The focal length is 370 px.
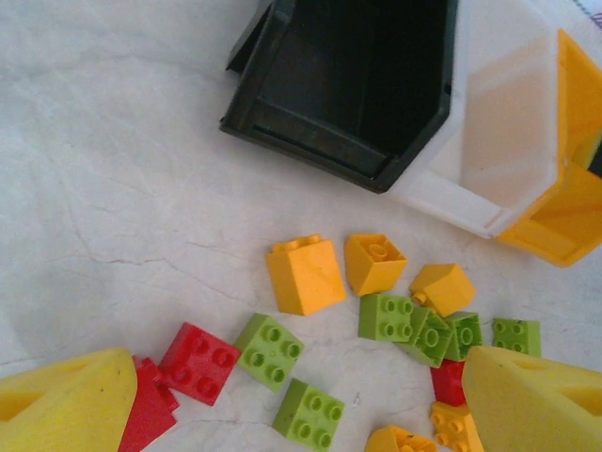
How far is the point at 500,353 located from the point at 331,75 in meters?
0.245

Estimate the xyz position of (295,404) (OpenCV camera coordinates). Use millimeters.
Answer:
(0, 105, 218)

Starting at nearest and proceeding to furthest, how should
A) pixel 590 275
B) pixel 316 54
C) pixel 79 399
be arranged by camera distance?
pixel 79 399 → pixel 316 54 → pixel 590 275

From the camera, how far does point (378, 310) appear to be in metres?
0.253

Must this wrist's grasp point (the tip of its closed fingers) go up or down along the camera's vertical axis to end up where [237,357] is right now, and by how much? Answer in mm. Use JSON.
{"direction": "down", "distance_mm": 35}

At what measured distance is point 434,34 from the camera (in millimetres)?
243

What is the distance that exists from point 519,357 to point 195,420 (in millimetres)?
179

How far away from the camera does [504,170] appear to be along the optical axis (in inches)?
12.08

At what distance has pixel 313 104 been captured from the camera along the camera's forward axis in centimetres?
26.9

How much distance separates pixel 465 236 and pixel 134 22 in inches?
12.10

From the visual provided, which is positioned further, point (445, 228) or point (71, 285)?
point (445, 228)

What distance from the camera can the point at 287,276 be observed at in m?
0.218

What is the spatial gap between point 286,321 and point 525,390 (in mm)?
178

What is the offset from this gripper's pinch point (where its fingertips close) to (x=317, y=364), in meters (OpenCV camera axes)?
(0.014, 0.056, 0.153)

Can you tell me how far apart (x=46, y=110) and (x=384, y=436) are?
0.929 feet

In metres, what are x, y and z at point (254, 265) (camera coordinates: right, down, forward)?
(-0.026, 0.024, 0.232)

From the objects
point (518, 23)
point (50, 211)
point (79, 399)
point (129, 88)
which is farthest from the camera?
point (518, 23)

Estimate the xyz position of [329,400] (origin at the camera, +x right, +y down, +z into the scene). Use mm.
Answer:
(21, 106, 225)

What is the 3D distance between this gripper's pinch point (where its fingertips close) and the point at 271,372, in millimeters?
121

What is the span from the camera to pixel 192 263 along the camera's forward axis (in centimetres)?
21.3

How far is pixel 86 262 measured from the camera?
0.187 metres

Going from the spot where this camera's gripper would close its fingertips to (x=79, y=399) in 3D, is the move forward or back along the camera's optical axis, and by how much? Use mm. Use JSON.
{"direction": "back", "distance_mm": 22}

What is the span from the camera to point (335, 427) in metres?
0.223

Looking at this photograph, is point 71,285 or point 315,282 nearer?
point 71,285

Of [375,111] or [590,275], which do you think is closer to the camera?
[375,111]

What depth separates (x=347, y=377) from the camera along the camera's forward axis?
0.840 feet

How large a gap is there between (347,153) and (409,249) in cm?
11.1
